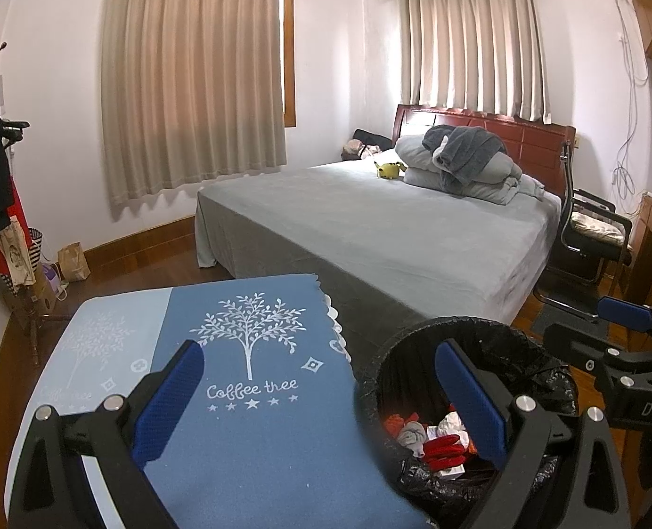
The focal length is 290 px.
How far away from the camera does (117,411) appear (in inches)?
2.38

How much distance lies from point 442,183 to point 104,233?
2.399 meters

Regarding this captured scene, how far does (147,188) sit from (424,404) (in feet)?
7.217

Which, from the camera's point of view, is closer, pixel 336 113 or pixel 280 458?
pixel 280 458

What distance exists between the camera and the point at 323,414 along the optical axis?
339 mm

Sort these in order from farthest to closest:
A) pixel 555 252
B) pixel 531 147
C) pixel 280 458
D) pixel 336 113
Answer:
pixel 336 113, pixel 531 147, pixel 555 252, pixel 280 458

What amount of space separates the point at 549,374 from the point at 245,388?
47.1 cm

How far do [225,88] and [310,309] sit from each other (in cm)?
214.0

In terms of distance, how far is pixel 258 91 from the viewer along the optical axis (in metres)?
2.085

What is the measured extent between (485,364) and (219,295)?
1.782 ft

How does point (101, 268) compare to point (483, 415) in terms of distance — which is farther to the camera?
point (101, 268)

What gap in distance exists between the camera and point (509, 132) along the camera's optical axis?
1.897m

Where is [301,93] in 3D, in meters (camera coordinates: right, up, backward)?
(-0.237, 1.676, -2.485)

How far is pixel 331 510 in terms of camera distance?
0.724 feet

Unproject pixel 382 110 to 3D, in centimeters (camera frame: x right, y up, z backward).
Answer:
(64.0, 172.3, -287.1)

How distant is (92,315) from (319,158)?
9.051 ft

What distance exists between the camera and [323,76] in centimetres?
255.5

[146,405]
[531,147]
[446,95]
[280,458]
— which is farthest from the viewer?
[446,95]

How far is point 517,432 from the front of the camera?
0.187 feet

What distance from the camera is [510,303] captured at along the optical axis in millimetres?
896

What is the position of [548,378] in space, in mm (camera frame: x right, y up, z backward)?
(352, -179, -330)

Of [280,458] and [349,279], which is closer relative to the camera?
[280,458]

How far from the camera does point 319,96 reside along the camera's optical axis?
8.602 feet
